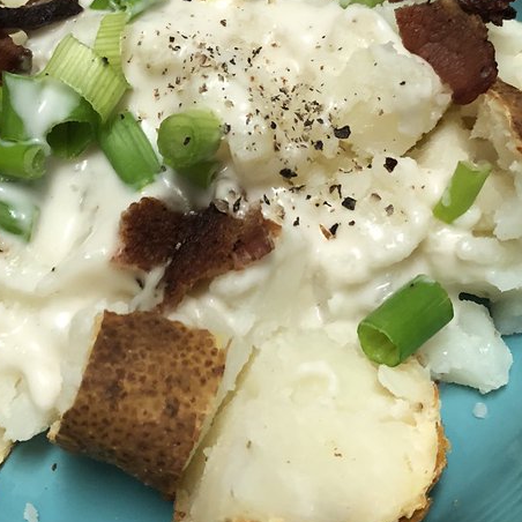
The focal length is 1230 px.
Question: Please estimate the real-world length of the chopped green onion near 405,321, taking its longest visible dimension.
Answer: 1.7 centimeters

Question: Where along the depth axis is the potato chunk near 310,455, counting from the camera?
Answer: 19.3 centimeters

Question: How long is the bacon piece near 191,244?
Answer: 2.6 centimeters

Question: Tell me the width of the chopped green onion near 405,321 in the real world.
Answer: 1.0 centimeters

